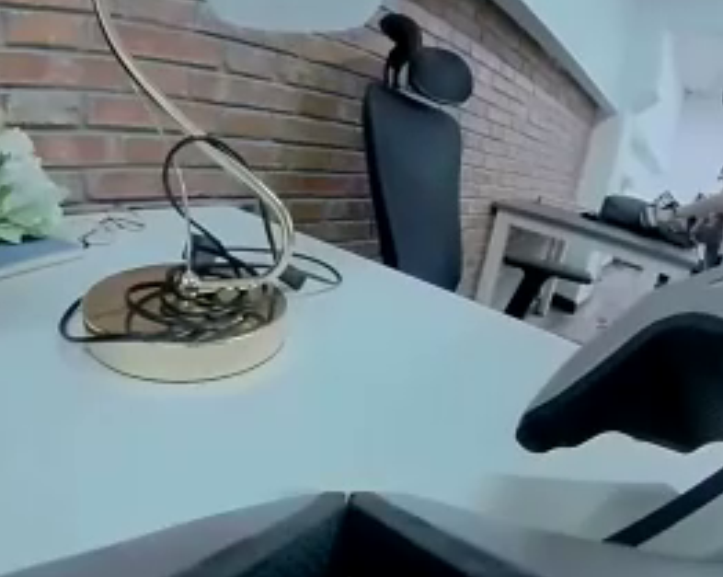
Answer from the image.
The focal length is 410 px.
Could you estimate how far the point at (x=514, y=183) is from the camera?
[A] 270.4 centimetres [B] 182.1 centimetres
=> B
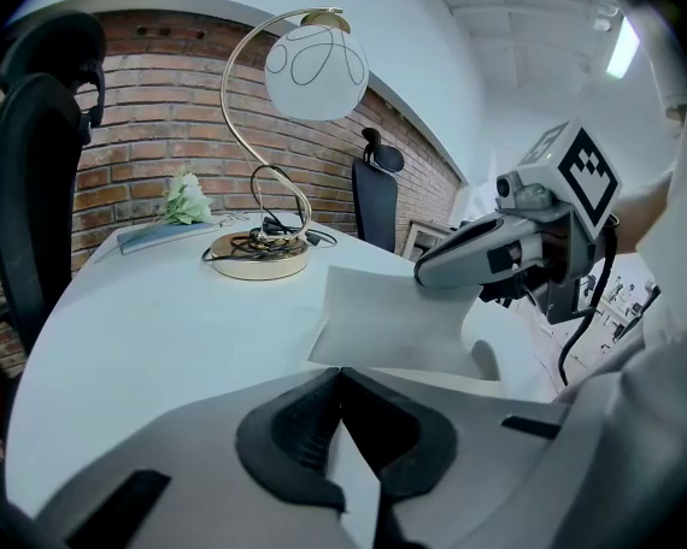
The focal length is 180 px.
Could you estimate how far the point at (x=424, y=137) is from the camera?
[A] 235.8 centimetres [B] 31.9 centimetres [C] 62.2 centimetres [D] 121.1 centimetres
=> D
